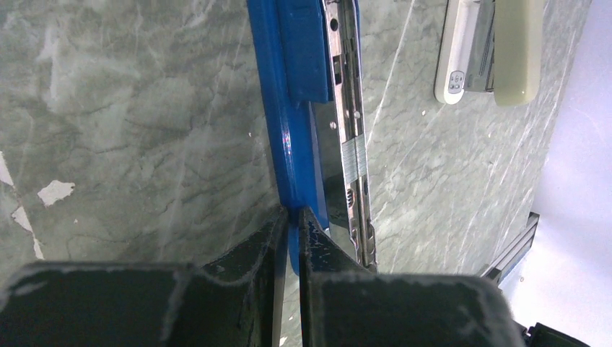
> Of the surface at (466,194) and the surface at (175,236), which is a longer way from the camera?
the surface at (466,194)
> What is the depth value of the surface at (141,211)?
approx. 11.0cm
> Which is closer to the camera if you compare the surface at (491,173) and the metal channel at (351,108)?
the metal channel at (351,108)
> What's the z-distance of the surface at (441,181) from the camera?
approx. 26.2cm
> i need the depth for the surface at (557,30)
approx. 35.1cm
> How far away from the viewer does the surface at (55,120) sit?
approx. 8.7cm
> What distance separates the metal channel at (351,108) from the surface at (141,211)?
approx. 8.8cm
